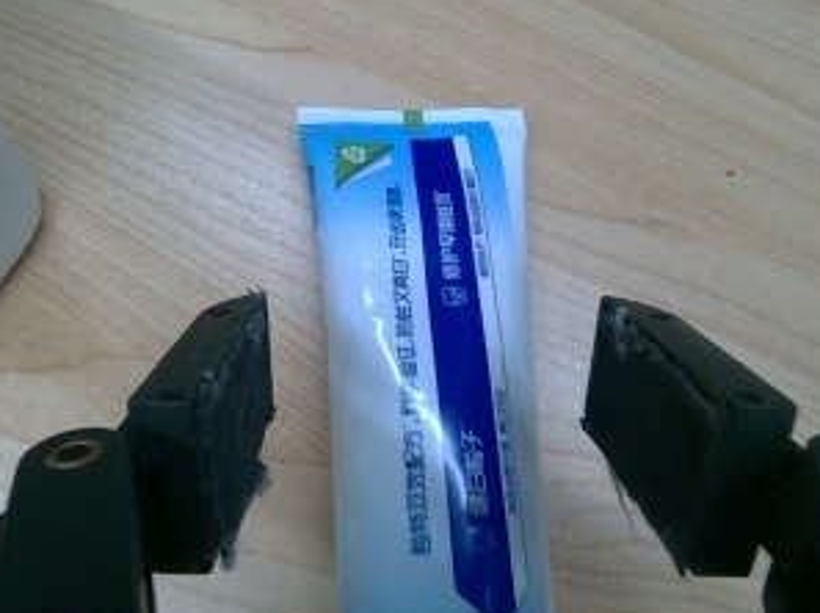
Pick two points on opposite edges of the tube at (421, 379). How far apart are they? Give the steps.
Real size ≈ 4.1 cm
Opposite edges: (328, 385), (530, 373)
Size in pixels = √((530 − 328)² + (385 − 373)²) = 202 px
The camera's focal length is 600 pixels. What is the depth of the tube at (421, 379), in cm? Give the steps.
Distance = focal length × real size / size in pixels = 600 × 4.1 / 202 = 12.2 cm
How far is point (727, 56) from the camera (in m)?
0.175
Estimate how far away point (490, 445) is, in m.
0.111
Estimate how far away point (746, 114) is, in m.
0.169
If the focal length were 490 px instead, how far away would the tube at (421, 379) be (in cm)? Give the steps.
Distance = focal length × real size / size in pixels = 490 × 4.1 / 202 = 9.9 cm
